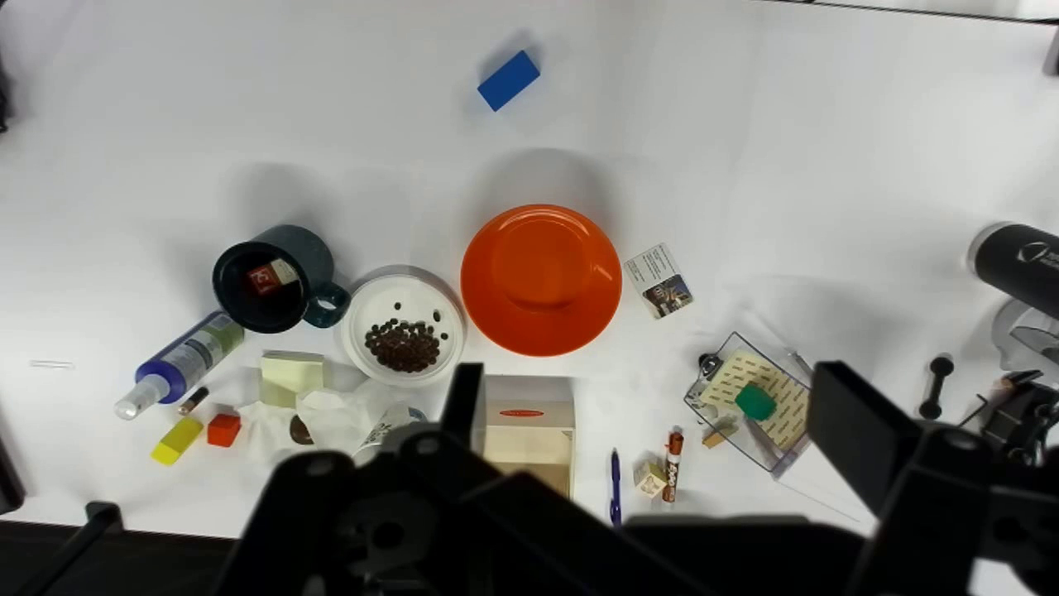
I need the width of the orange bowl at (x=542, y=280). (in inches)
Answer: Around 7.0 in, I'd say.
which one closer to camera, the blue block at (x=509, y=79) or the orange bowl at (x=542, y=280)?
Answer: The blue block is closer to the camera.
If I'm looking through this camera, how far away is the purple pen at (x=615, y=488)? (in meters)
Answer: Estimated at 0.817 m.
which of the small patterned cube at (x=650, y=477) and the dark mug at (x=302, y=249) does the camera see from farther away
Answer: The small patterned cube, I'd say.
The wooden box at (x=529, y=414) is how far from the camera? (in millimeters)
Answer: About 742 mm from the camera.
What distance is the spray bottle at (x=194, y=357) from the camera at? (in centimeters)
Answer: Around 65.4 cm.
